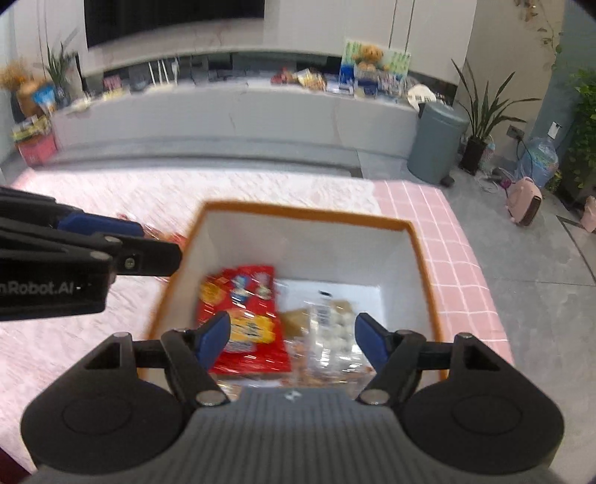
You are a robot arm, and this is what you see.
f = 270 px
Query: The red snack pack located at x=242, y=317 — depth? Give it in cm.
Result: The red snack pack located at x=242, y=317 sits about 25.5 centimeters away.
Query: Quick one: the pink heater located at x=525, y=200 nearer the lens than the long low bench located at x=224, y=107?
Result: Yes.
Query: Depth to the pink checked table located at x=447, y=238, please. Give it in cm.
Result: Approximately 41.1 centimeters.
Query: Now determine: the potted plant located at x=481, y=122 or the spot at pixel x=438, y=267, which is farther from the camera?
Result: The potted plant located at x=481, y=122 is further away.
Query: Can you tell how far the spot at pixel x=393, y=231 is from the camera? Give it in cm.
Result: Approximately 26.6 centimeters.
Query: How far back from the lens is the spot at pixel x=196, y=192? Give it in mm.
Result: It's 441 millimeters away.
